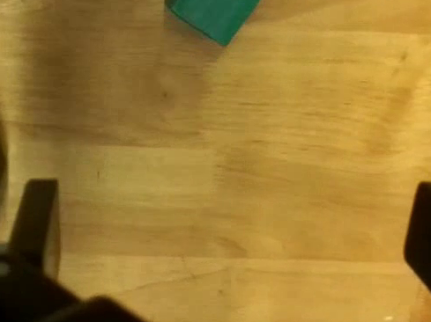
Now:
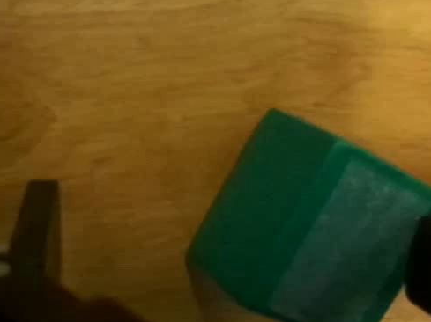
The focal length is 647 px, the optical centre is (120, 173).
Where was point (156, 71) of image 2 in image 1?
out of view
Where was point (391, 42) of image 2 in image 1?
out of view
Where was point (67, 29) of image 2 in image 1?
out of view
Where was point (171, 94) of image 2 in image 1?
out of view
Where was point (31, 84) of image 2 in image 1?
out of view
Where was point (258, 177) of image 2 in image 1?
out of view
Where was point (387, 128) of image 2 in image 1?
out of view
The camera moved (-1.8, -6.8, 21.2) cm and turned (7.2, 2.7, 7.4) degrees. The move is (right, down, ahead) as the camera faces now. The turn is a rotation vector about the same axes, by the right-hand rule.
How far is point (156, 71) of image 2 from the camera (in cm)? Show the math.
Match in image 1: out of view, so can't triangulate
Depth ≈ 15.1 cm
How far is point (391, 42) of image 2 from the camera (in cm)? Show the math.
Match in image 1: out of view, so can't triangulate
Depth ≈ 15.7 cm
